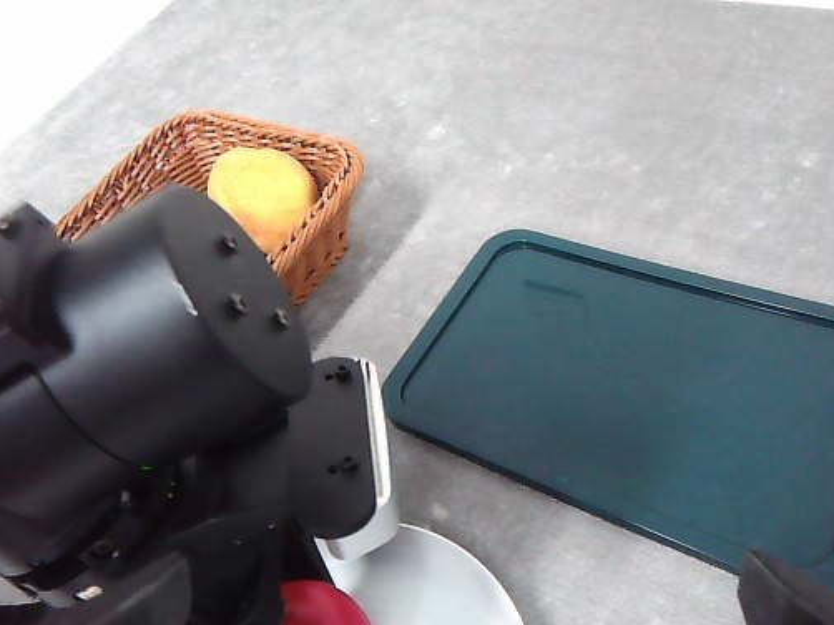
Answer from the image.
Horizontally, the orange-yellow fruit located at column 263, row 187 falls on this side of the gripper in the photo: left
best vertical move in the frame to get closer to the orange-yellow fruit located at column 263, row 187: up
